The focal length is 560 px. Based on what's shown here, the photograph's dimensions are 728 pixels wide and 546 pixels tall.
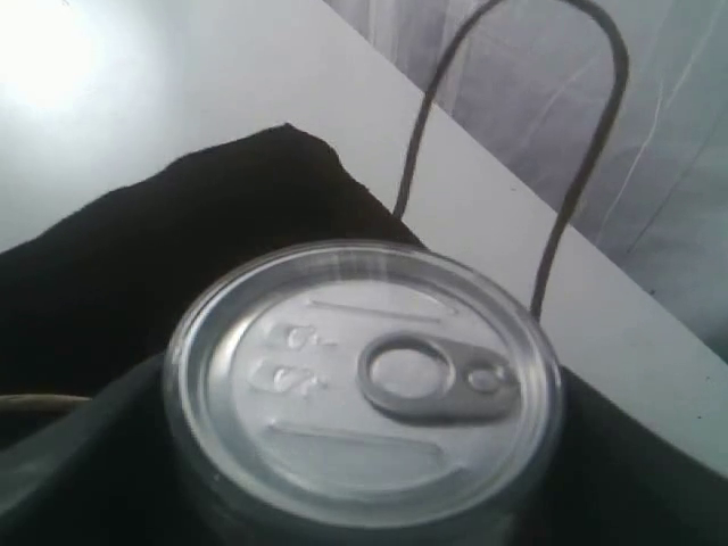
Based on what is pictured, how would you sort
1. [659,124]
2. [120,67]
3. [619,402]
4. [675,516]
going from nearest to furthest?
[675,516] < [619,402] < [659,124] < [120,67]

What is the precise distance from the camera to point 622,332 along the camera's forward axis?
53.9 centimetres

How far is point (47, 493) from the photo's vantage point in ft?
0.213

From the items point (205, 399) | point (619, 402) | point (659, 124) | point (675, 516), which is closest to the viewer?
point (675, 516)

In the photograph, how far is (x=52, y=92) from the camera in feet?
2.317

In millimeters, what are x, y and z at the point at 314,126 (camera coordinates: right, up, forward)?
(-62, 156, 717)

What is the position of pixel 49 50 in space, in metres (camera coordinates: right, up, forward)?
(-0.426, 0.270, 0.770)

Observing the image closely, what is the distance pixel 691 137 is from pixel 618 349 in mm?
234

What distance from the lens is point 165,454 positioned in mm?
91

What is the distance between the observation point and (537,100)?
0.807 metres

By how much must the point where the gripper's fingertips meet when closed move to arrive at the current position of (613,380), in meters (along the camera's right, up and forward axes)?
(0.224, -0.085, 0.383)

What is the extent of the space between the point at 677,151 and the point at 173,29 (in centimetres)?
70.2

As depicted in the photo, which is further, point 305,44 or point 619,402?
point 305,44

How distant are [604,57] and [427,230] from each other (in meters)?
0.305

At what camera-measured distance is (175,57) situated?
2.601 feet

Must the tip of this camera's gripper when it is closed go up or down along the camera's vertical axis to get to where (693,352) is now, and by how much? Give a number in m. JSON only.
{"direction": "down", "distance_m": 0.065}

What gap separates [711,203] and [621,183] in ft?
0.374

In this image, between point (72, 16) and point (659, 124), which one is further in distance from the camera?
point (72, 16)

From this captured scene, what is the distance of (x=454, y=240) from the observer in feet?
1.973

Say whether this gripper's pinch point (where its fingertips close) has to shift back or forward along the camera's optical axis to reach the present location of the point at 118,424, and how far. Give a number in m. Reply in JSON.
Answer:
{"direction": "back", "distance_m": 0.037}

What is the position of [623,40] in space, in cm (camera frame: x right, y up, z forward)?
(29.0, 23.2, 62.9)

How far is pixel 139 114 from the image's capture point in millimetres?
694

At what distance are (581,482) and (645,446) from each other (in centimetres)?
1.1

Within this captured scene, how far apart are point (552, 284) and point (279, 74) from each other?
473 millimetres

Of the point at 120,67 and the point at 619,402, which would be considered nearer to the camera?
the point at 619,402

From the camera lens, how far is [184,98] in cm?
72.8

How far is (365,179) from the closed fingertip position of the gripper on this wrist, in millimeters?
551
